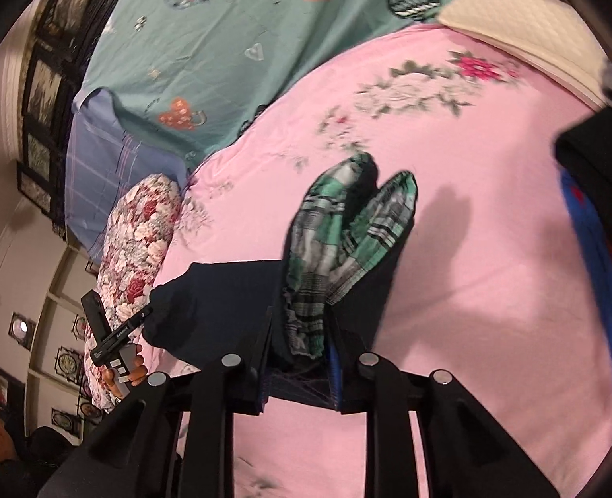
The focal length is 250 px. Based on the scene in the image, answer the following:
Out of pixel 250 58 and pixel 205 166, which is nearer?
pixel 250 58

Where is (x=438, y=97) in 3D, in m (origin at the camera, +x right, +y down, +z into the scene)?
(0.183, -0.208, 0.252)

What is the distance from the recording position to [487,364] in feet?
0.370

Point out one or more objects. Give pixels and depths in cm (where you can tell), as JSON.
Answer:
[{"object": "pants", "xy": [224, 295], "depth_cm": 32.5}, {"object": "green plaid pocket linings", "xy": [343, 231]}]

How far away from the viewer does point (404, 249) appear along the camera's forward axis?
20.1 centimetres

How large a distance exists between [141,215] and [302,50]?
70.2 centimetres

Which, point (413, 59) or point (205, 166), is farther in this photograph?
point (205, 166)

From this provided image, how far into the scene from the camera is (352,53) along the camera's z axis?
40.1 centimetres

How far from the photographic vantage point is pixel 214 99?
577mm

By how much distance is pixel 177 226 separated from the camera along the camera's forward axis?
0.714 metres

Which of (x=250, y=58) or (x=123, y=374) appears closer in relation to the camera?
(x=123, y=374)

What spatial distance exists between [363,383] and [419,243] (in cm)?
15.6

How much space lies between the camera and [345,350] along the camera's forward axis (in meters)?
0.081

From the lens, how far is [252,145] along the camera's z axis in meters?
0.540

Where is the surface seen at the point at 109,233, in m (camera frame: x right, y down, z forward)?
(-0.884, -0.073, 0.837)

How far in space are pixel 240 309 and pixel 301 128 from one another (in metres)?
0.347

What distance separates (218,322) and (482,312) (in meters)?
0.303

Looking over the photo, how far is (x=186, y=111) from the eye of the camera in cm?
60.6
